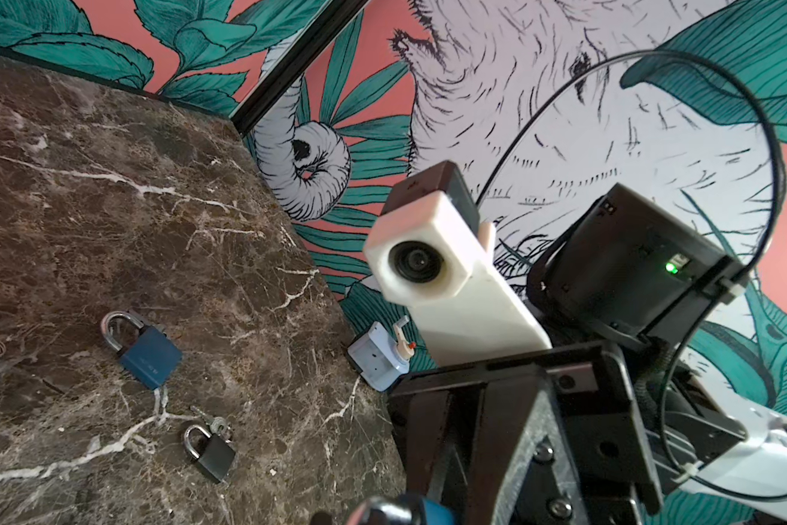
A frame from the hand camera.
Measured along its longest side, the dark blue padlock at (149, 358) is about seven centimetres.
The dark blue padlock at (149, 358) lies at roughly thirty-five centimetres from the camera.
